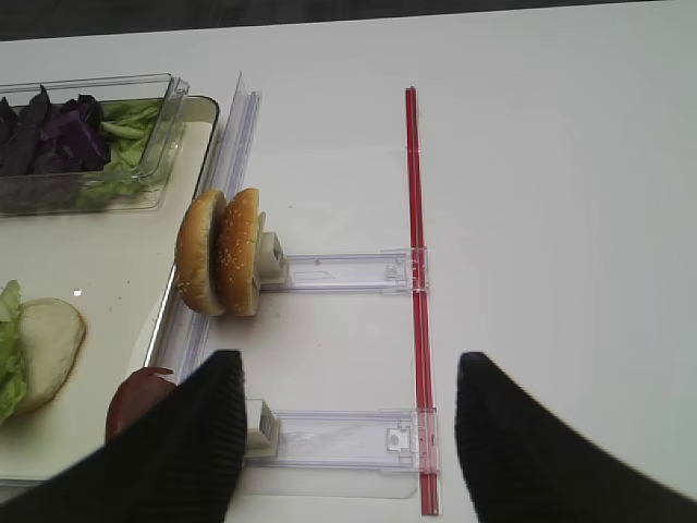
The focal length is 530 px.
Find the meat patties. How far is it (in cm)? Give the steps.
Position in the image: (136, 398)
Edge pixels: (105, 420), (168, 369)
Span in the image = sqrt((168 - 105)**2 + (420 - 369)**2) = 81 px
Real span ~ 4.7 cm
Depth = focal length * real span / span in the image = 530 * 4.7 / 81 = 30.8 cm
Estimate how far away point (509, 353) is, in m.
0.36
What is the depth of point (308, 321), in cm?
39.2
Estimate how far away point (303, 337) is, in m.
0.39
